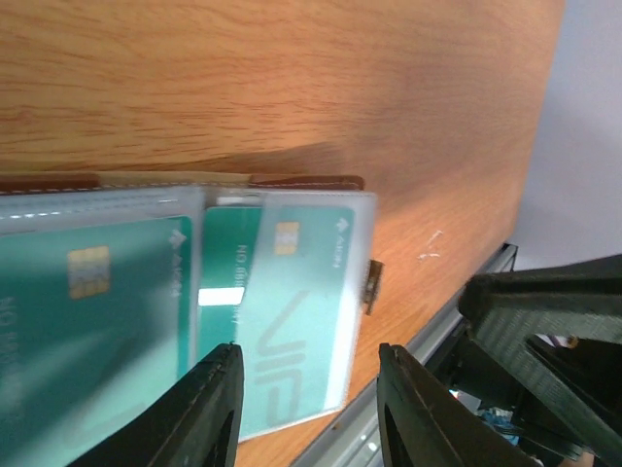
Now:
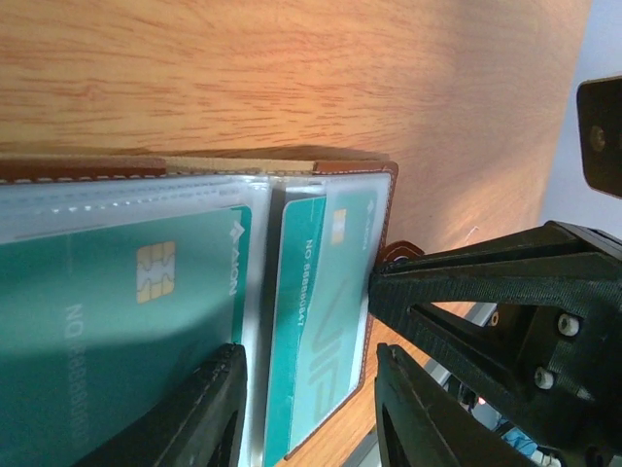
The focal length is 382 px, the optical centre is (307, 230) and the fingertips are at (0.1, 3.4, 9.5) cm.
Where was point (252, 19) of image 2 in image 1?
[182, 49]
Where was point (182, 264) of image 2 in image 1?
[117, 266]
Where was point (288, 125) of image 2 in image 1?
[223, 140]
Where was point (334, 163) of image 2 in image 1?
[273, 176]
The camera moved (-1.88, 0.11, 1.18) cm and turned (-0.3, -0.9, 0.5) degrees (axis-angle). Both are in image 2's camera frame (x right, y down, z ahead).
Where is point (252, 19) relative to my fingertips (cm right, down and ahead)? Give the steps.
In image 1: (182, 49)
Lens distortion: small
Corrected for the turn = (182, 49) rotated by (0.3, 0.9, -0.5) degrees = (187, 49)
Parallax in x = 187 − 252 = -65 px
Pixels from centre = 187 − 307 = -120 px
Depth = (focal length × move right − pixels from centre × move ahead) / parallax = (382 × (-1.88) − (-120) × 1.18) / (-65) = (-718.16 − (-141.6)) / (-65) = -576.56 / (-65) = 8.9 cm
Right of the camera = (x − centre x) × depth / focal length = (252 − 307) × 8.9 / 382 = -1.3 cm
Down from the camera = (y − centre y) × depth / focal length = (19 − 230) × 8.9 / 382 = -4.9 cm
From the fingertips = (right, down, depth) − fingertips = (-1.3, -4.9, 8.9) − (0.1, 3.4, 9.5) = (-1.4, -8.3, -0.6) cm
Would the fingertips close on that exact spot? no
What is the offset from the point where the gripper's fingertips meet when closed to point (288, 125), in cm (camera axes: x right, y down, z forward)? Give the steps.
In image 1: (223, 140)
Lens distortion: small
Corrected for the turn = (223, 140) rotated by (0.3, 0.9, -0.5) degrees = (228, 139)
Parallax in x = 228 − 288 = -60 px
Pixels from centre = 228 − 307 = -79 px
Depth = (focal length × move right − pixels from centre × move ahead) / parallax = (382 × (-1.88) − (-79) × 1.18) / (-60) = (-718.16 − (-93.22)) / (-60) = -624.94 / (-60) = 10.4 cm
Right of the camera = (x − centre x) × depth / focal length = (288 − 307) × 10.4 / 382 = -0.5 cm
Down from the camera = (y − centre y) × depth / focal length = (125 − 230) × 10.4 / 382 = -2.9 cm
From the fingertips = (right, down, depth) − fingertips = (-0.5, -2.9, 10.4) − (0.1, 3.4, 9.5) = (-0.6, -6.3, 0.9) cm
Would the fingertips close on that exact spot? no
